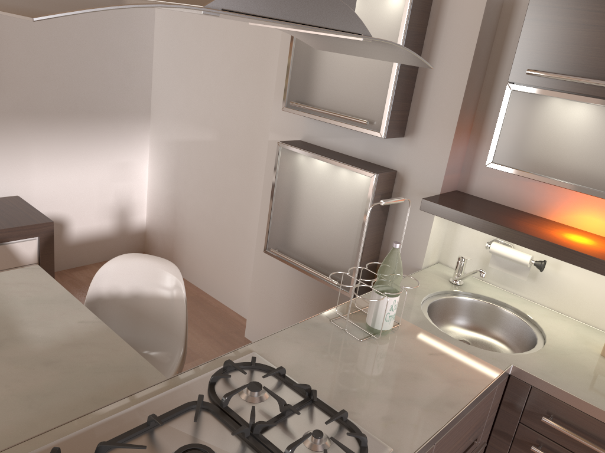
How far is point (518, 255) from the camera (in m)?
2.112
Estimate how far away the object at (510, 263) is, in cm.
213.9
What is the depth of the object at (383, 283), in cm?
171.5
